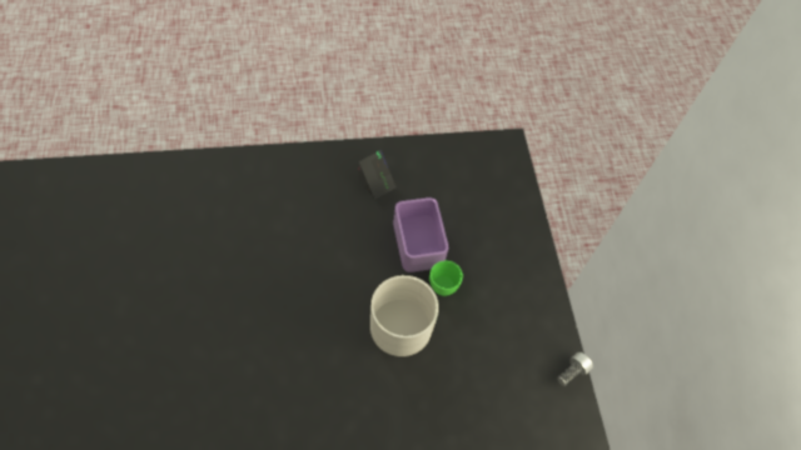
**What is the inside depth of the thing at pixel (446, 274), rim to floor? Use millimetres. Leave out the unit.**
37

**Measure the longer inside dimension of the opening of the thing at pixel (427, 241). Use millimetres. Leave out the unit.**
94

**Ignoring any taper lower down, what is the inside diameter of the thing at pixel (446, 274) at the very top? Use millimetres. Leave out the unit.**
45

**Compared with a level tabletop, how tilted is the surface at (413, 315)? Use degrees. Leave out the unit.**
0

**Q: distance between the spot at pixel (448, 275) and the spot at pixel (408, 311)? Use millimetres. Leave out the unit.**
87

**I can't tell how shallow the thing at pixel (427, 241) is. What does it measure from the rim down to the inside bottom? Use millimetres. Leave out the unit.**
46

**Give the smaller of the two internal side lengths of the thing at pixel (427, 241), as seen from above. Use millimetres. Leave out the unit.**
61

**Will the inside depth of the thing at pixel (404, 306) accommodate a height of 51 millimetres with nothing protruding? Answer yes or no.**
Yes.

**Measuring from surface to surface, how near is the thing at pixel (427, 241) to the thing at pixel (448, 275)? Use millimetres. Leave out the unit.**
9

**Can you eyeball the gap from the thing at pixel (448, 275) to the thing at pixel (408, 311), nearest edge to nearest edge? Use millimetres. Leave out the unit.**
25

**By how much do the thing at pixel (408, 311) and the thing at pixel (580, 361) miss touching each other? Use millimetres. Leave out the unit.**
192

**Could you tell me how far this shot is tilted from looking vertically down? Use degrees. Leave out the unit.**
30

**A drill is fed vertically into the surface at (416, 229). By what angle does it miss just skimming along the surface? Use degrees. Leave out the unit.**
90

